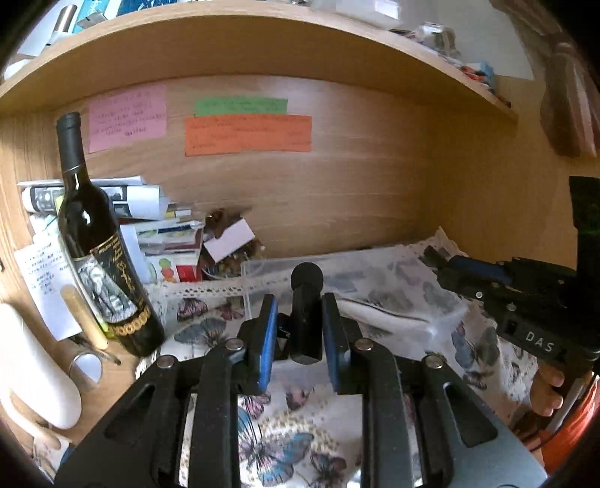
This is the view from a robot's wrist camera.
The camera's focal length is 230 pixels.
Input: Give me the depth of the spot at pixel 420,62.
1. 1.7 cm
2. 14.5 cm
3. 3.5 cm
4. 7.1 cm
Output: 2
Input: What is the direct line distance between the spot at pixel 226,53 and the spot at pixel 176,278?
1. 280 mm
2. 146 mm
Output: 1
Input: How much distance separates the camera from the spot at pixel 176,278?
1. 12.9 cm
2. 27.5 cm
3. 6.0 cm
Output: 2
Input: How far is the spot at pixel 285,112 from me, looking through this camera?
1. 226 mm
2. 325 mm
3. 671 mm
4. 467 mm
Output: 2
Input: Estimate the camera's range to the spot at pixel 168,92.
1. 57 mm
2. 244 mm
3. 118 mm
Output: 2
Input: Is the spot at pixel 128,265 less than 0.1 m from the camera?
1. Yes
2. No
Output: 2
